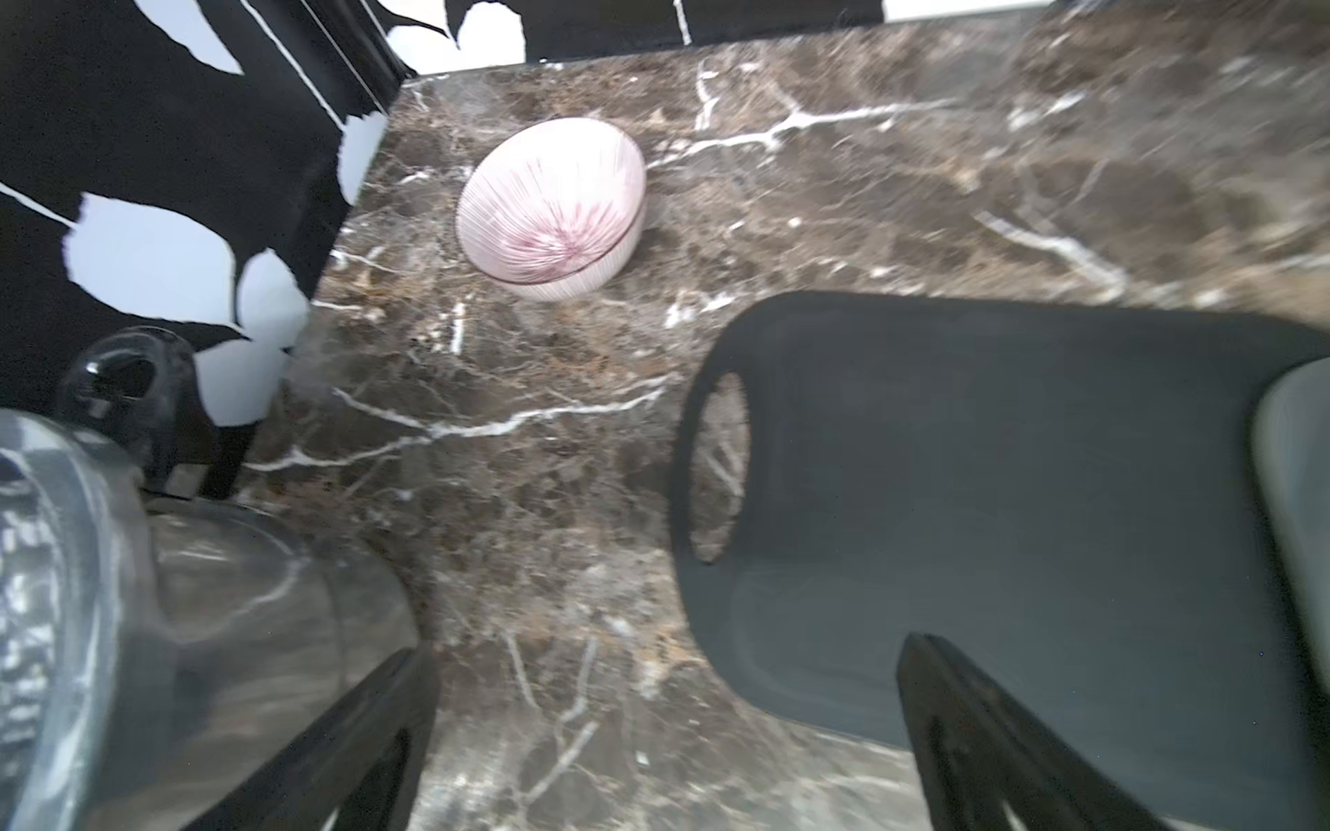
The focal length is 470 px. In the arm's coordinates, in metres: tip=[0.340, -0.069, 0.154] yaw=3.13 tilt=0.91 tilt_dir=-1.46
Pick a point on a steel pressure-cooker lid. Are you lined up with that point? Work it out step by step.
Steel pressure-cooker lid: pixel (145, 611)
Where the gripper would land if it went straight down: (704, 650)
Offset right in the picture ≈ -0.156 m
Offset up in the picture ≈ 0.012 m
Picture right, in the arm's axes = (cos(yaw), sin(yaw)) = (cos(3.13), sin(3.13)) = (-1.000, 0.012)
Picture up, in the arm's axes = (-sin(yaw), cos(yaw)) = (-0.012, -1.000)
Move = offset right × picture right + offset up × picture up = -0.156 × (-1.000, 0.012) + 0.012 × (-0.012, -1.000) = (0.156, -0.014) m
New position = tip + move = (0.340, -0.069) + (0.156, -0.014) = (0.496, -0.083) m
Distance to move = √(0.156² + (-0.014)²) = 0.157 m
Lined up (within 0.02 m)? 0.157 ≥ 0.02, so no
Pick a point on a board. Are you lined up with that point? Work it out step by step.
Board: pixel (1008, 503)
Where the gripper would land if it went straight down: (704, 650)
Offset right in the picture ≈ 0.148 m
Offset up in the picture ≈ 0.059 m
Picture right, in the arm's axes = (cos(yaw), sin(yaw)) = (cos(3.13), sin(3.13)) = (-1.000, 0.012)
Picture up, in the arm's axes = (-sin(yaw), cos(yaw)) = (-0.012, -1.000)
Move = offset right × picture right + offset up × picture up = 0.148 × (-1.000, 0.012) + 0.059 × (-0.012, -1.000) = (-0.149, -0.057) m
New position = tip + move = (0.340, -0.069) + (-0.149, -0.057) = (0.191, -0.126) m
Distance to move = √((-0.149)² + (-0.057)²) = 0.160 m
Lined up (within 0.02 m)? 0.160 ≥ 0.02, so no
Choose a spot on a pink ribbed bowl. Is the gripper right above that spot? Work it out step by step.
Pink ribbed bowl: pixel (555, 209)
Where the gripper would land if it went straight down: (704, 650)
Offset right in the picture ≈ -0.087 m
Offset up in the picture ≈ 0.251 m
Picture right, in the arm's axes = (cos(yaw), sin(yaw)) = (cos(3.13), sin(3.13)) = (-1.000, 0.012)
Picture up, in the arm's axes = (-sin(yaw), cos(yaw)) = (-0.012, -1.000)
Move = offset right × picture right + offset up × picture up = -0.087 × (-1.000, 0.012) + 0.251 × (-0.012, -1.000) = (0.084, -0.252) m
New position = tip + move = (0.340, -0.069) + (0.084, -0.252) = (0.424, -0.321) m
Distance to move = √(0.084² + (-0.252)²) = 0.266 m
Lined up (within 0.02 m)? 0.266 ≥ 0.02, so no
